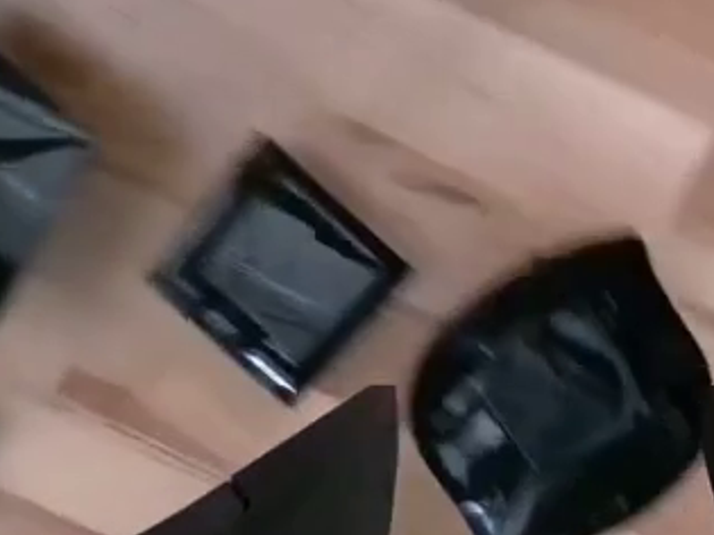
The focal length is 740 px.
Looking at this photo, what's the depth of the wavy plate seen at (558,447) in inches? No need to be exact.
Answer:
9
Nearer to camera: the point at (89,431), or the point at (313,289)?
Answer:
point at (313,289)
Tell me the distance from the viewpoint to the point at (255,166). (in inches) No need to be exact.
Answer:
9
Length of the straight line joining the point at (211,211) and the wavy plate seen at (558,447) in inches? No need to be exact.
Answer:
5
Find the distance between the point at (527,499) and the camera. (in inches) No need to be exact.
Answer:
9
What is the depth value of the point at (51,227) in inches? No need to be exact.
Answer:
10
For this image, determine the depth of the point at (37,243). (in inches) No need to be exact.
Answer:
10
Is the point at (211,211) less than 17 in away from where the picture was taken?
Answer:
yes
